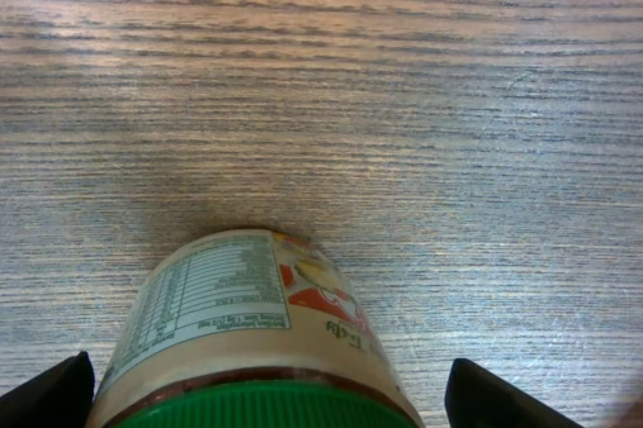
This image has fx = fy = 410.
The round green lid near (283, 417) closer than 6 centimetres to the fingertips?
Yes.
